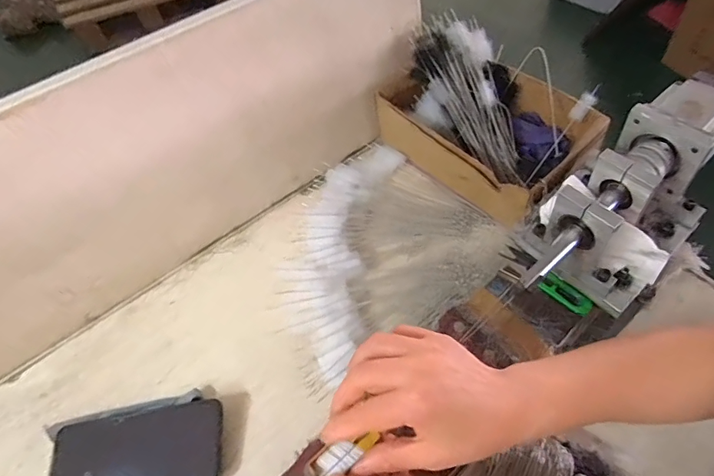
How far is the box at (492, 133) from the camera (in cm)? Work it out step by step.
Endpoints: (412, 34), (585, 157)
Real size ≈ 29.9 cm
Size in the image = √((585 − 412)² + (157 − 34)²) = 212 px
Focal length ≈ 460 px
Depth = focal length × real size ÷ size in the image = 460 × 29.9 ÷ 212 = 64.9 cm
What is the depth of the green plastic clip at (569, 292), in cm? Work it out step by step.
Endpoints: (543, 279), (589, 311)
Real size ≈ 6.2 cm
Size in the image = √((589 − 543)² + (311 − 279)²) = 56 px
Depth = focal length × real size ÷ size in the image = 460 × 6.2 ÷ 56 = 50.9 cm
